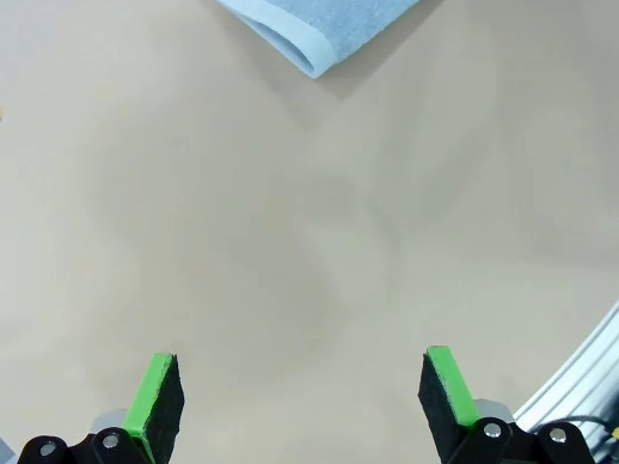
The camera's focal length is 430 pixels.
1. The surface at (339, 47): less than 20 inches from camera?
Yes
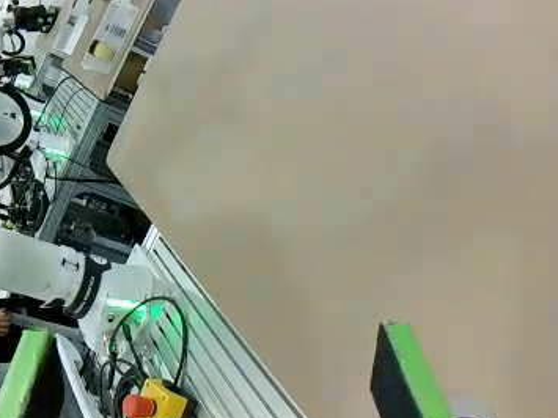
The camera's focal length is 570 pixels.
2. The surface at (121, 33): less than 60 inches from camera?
No
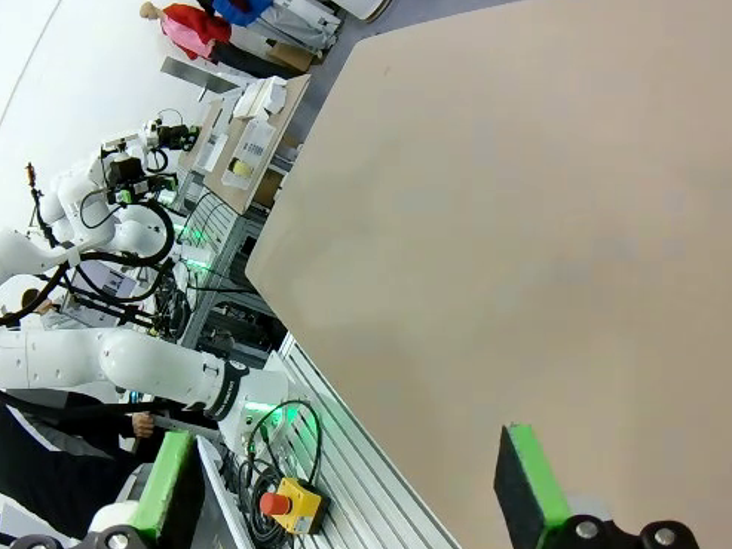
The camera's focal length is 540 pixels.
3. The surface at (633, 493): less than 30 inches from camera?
Yes
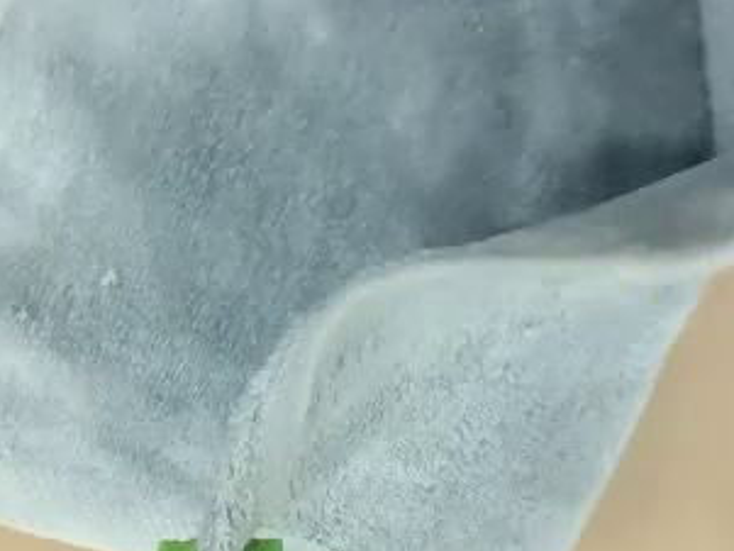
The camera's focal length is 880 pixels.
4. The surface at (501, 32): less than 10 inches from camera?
Yes
